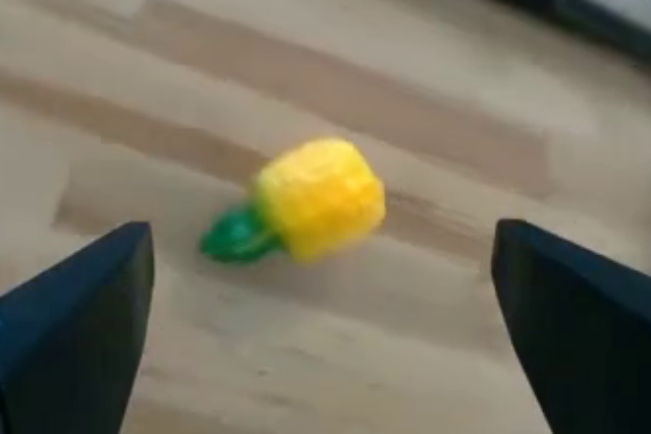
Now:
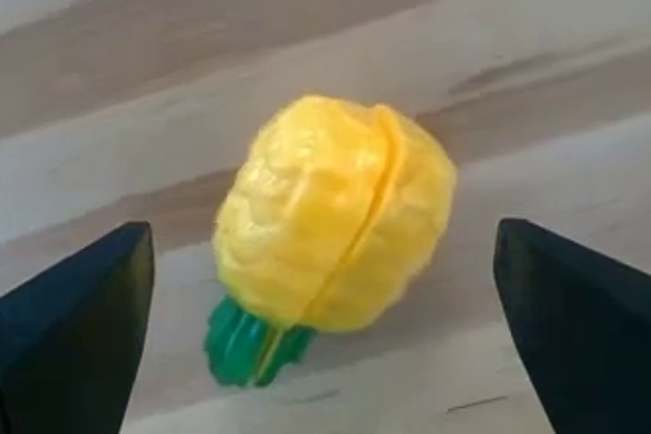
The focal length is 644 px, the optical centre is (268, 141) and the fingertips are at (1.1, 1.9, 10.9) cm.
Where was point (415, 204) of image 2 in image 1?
[363, 216]
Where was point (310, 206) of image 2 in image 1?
[325, 185]
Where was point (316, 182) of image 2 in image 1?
[332, 178]
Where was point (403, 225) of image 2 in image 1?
[351, 222]
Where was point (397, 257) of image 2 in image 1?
[335, 236]
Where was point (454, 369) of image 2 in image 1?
[302, 328]
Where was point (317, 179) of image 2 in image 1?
[333, 177]
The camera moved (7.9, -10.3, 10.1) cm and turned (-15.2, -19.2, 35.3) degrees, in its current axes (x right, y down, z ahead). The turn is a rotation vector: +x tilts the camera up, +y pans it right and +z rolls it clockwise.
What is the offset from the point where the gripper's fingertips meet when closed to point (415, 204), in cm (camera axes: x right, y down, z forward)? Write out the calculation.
Same point in image 1: (363, 216)
Lens distortion: small
With the camera's turn undone = (363, 216) rotated by (15.2, 19.2, -35.3) degrees = (570, -98)
Disparity in y = -98 - 204 = -302 px
Pixels from centre = -98 - 141 = -239 px
Depth = (focal length · move down - pixels from centre · move ahead) / disparity = (644 · (-10.3) - (-239) · 10.1) / (-302) = (-6633.2 - (-2413.9)) / (-302) = -4219.3 / (-302) = 14.0 cm
Right of the camera = (x - centre x) · depth / focal length = (415 - 268) · 14.0 / 644 = 3.2 cm
Down from the camera = (y - centre y) · depth / focal length = (204 - 141) · 14.0 / 644 = 1.4 cm
From the fingertips = (right, down, depth) - fingertips = (3.2, 1.4, 14.0) - (1.1, 1.9, 10.9) = (2.1, -0.5, 3.1) cm
Between the fingers? no
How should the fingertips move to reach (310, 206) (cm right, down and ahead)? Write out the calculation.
Same point in image 1: (325, 185)
Lens distortion: small
With the camera's turn undone = (325, 185) rotated by (15.2, 19.2, -35.3) degrees = (511, -99)
Disparity in y = -99 - 206 = -305 px
Pixels from centre = -99 - 141 = -240 px
Depth = (focal length · move down - pixels from centre · move ahead) / disparity = (644 · (-10.3) - (-240) · 10.1) / (-305) = (-6633.2 - (-2424)) / (-305) = -4209.2 / (-305) = 13.8 cm
Right of the camera = (x - centre x) · depth / focal length = (310 - 268) · 13.8 / 644 = 0.9 cm
Down from the camera = (y - centre y) · depth / focal length = (206 - 141) · 13.8 / 644 = 1.4 cm
From the fingertips = (right, down, depth) - fingertips = (0.9, 1.4, 13.8) - (1.1, 1.9, 10.9) = (-0.2, -0.5, 2.9) cm
Between the fingers? no
